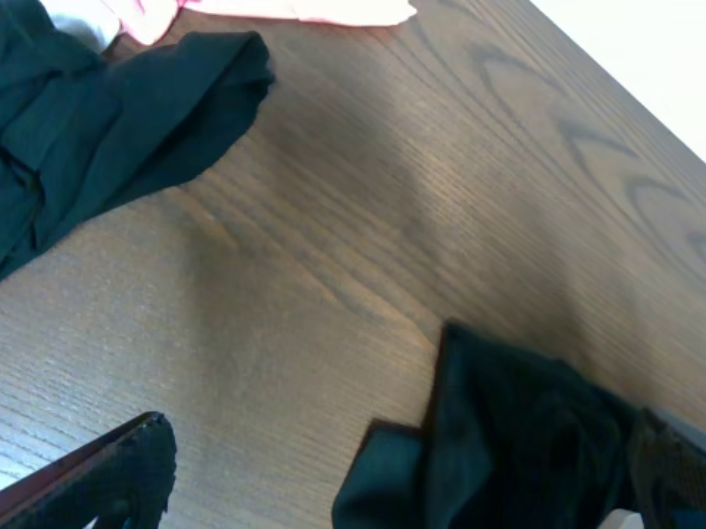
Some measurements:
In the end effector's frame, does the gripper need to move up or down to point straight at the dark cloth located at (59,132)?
Up.
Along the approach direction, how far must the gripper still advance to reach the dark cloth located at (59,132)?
145 millimetres.
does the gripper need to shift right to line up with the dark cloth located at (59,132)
No.
